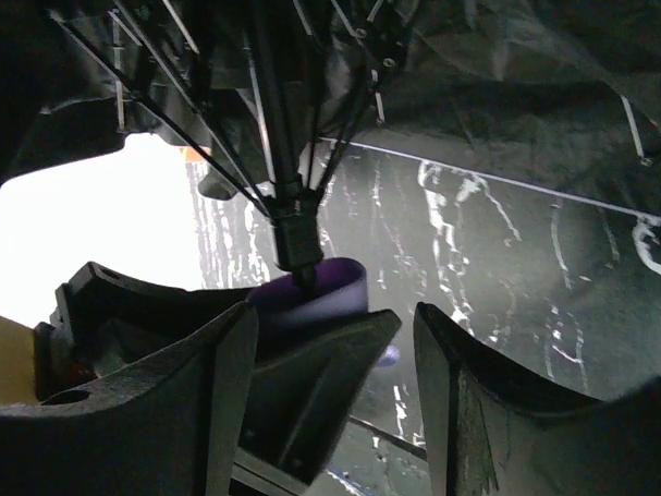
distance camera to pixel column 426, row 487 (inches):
14.2
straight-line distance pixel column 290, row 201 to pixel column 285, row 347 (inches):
2.1
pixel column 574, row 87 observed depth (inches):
8.9
